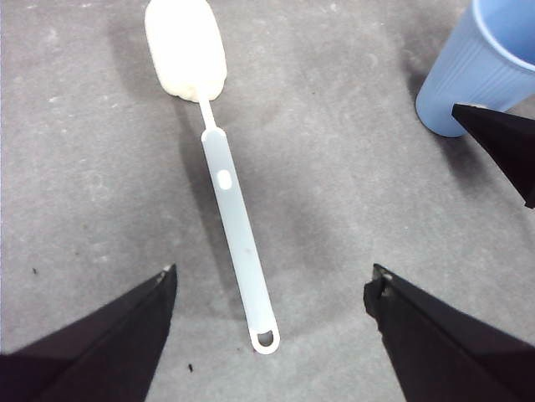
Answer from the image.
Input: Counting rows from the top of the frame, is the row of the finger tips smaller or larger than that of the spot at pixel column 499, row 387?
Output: smaller
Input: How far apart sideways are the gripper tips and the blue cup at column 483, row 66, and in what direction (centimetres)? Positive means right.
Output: 13.8
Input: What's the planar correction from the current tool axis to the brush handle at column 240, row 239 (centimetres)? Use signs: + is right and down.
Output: (-2.5, 4.8)
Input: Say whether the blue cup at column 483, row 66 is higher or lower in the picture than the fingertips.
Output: higher
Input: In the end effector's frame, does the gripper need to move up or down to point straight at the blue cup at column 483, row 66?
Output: up
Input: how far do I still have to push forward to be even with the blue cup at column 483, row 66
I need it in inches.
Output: 6.5
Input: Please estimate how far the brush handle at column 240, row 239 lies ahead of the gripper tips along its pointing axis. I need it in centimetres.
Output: 13.8
